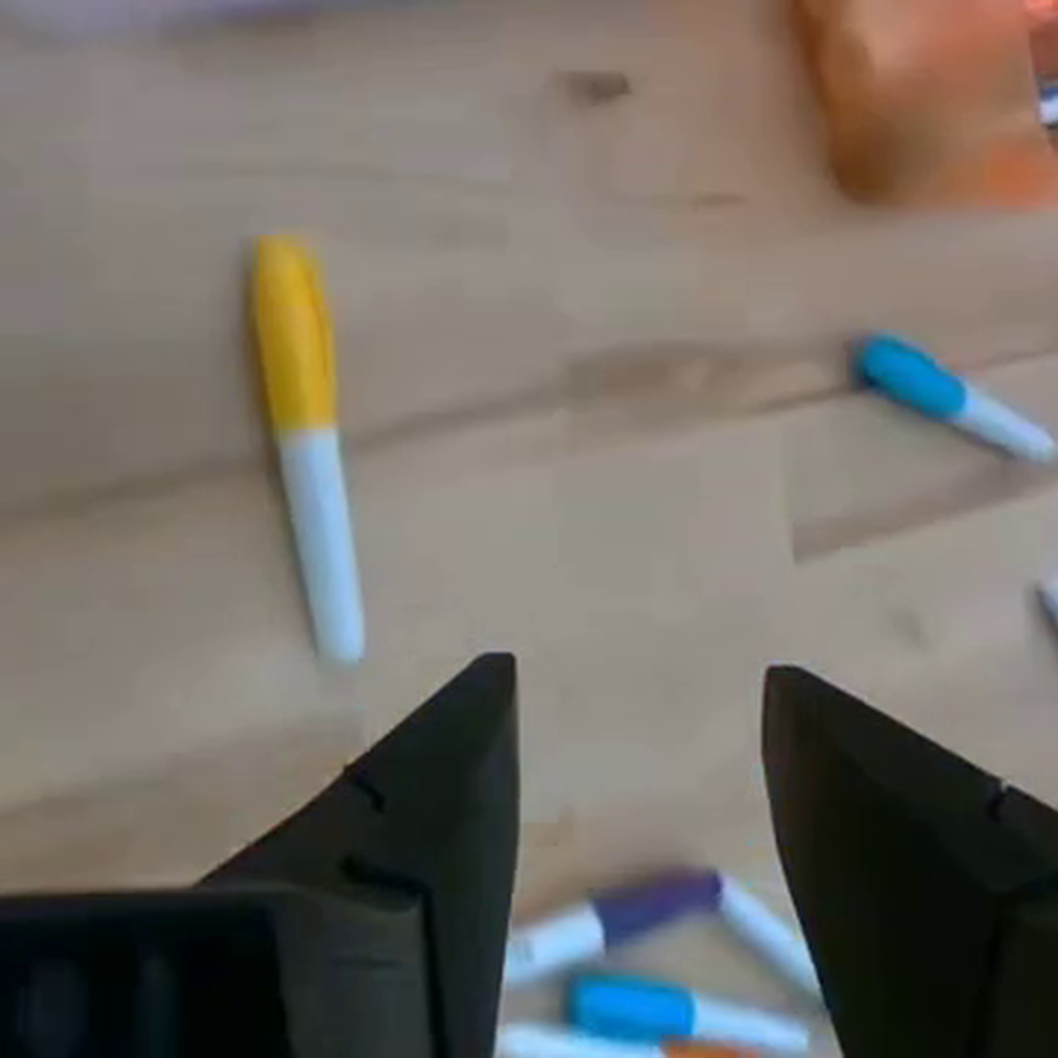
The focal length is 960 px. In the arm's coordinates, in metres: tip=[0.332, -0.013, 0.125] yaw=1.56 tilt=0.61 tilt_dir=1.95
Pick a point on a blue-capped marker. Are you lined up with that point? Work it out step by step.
Blue-capped marker: at (900, 368)
Where the gripper would land if lowered vertically: (334, 570)
Offset right in the picture ≈ 0.160 m
Offset up in the picture ≈ 0.045 m
Picture right, in the arm's axes = (cos(yaw), sin(yaw)) = (cos(1.56), sin(1.56)) = (0.011, 1.000)
Picture up, in the arm's axes = (-sin(yaw), cos(yaw)) = (-1.000, 0.011)
Move = offset right × picture right + offset up × picture up = 0.160 × (0.011, 1.000) + 0.045 × (-1.000, 0.011) = (-0.043, 0.160) m
Target = tip + move = (0.332, -0.013) + (-0.043, 0.160) = (0.289, 0.147) m
Distance to move = √((-0.043)² + 0.160²) = 0.166 m
Lined up (within 0.02 m)? 0.166 ≥ 0.02, so no
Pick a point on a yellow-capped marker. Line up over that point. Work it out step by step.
Yellow-capped marker: at (286, 283)
Where the gripper would land if lowered vertically: (334, 570)
Offset right in the picture ≈ -0.009 m
Offset up in the picture ≈ 0.059 m
Picture right, in the arm's axes = (cos(yaw), sin(yaw)) = (cos(1.56), sin(1.56)) = (0.011, 1.000)
Picture up, in the arm's axes = (-sin(yaw), cos(yaw)) = (-1.000, 0.011)
Move = offset right × picture right + offset up × picture up = -0.009 × (0.011, 1.000) + 0.059 × (-1.000, 0.011) = (-0.059, -0.008) m
Target = tip + move = (0.332, -0.013) + (-0.059, -0.008) = (0.273, -0.021) m
Distance to move = √((-0.059)² + (-0.008)²) = 0.060 m
Lined up before the move (within 0.02 m)? 0.060 ≥ 0.02, so no
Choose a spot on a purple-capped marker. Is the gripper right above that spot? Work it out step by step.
Purple-capped marker: at (633, 909)
Where the gripper would land if lowered vertically: (334, 570)
Offset right in the picture ≈ 0.073 m
Offset up in the picture ≈ -0.094 m
Picture right, in the arm's axes = (cos(yaw), sin(yaw)) = (cos(1.56), sin(1.56)) = (0.011, 1.000)
Picture up, in the arm's axes = (-sin(yaw), cos(yaw)) = (-1.000, 0.011)
Move = offset right × picture right + offset up × picture up = 0.073 × (0.011, 1.000) + (-0.094) × (-1.000, 0.011) = (0.095, 0.072) m
Target = tip + move = (0.332, -0.013) + (0.095, 0.072) = (0.427, 0.059) m
Distance to move = √(0.095² + 0.072²) = 0.119 m
Lined up (within 0.02 m)? 0.119 ≥ 0.02, so no
